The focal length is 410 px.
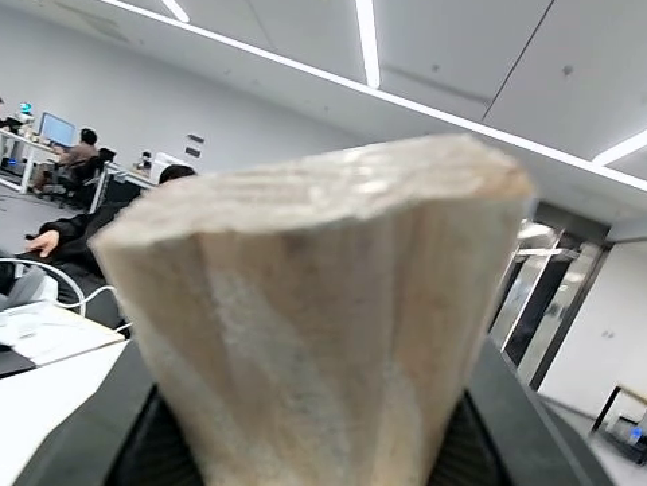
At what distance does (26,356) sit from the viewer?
0.62m

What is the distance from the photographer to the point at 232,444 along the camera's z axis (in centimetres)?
6.1

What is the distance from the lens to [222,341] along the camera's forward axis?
2.10 inches

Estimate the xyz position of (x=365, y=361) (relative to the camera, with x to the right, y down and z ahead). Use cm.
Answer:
(0.6, 1.6, 5.4)

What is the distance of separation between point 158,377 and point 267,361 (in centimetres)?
1.8

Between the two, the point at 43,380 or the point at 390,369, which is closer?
the point at 390,369

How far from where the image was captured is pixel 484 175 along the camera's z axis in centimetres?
5.1

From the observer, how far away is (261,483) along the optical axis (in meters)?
0.06

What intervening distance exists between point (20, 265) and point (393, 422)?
3.013 ft

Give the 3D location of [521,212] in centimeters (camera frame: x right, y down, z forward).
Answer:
(2.3, -0.3, 5.0)

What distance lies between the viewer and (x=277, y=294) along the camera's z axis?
50mm

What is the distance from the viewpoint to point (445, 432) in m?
0.06

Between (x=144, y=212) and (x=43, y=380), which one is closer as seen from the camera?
(x=144, y=212)

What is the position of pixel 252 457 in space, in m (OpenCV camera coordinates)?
(-0.011, 0.034, 0.061)

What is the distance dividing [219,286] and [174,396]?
22 mm

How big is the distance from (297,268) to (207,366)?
0.068ft

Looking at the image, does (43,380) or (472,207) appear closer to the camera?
(472,207)

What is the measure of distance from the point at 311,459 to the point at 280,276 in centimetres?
3.2

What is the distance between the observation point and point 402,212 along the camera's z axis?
0.05 m

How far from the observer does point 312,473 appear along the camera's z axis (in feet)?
0.20

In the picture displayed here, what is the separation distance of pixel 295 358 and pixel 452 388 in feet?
0.08
